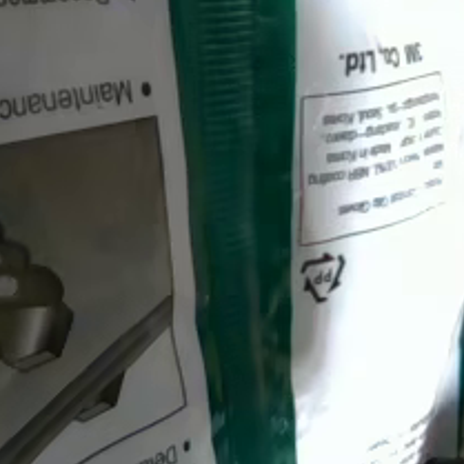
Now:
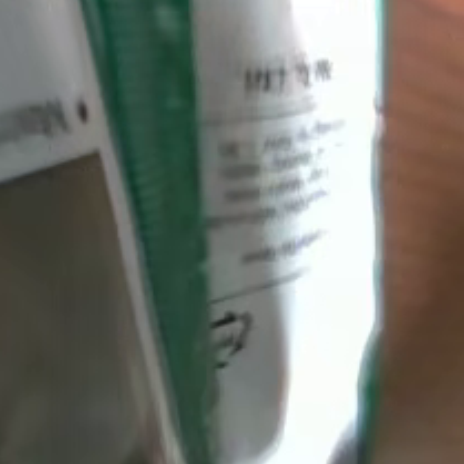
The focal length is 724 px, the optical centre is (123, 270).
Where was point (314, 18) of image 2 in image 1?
[421, 11]
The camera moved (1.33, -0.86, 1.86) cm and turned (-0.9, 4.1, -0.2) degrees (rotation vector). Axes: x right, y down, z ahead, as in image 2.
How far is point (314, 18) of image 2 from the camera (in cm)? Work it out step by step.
Match in image 1: (421, 11)
Lens distortion: small
Without the rotation = (421, 11) rotated by (0.9, -4.1, 0.2) degrees = (364, 6)
Parallax in x = 364 - 314 = 50 px
Pixels from centre = 364 - 123 = 241 px
Depth = (focal length * move right - pixels from centre * move ahead) / parallax = (724 * 1.33 - 241 * 1.86) / 50 = (962.92 - 448.26) / 50 = 514.66 / 50 = 10.3 cm
